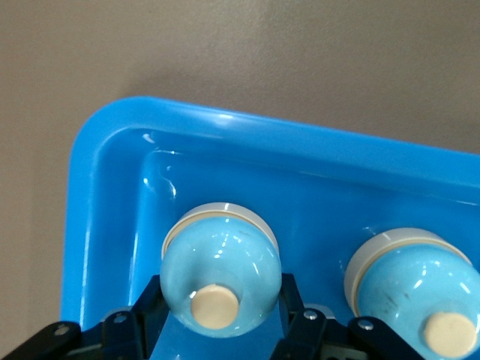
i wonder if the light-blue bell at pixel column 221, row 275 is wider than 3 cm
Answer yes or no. yes
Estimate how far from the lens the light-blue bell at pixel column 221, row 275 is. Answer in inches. Depth: 4.8 in.
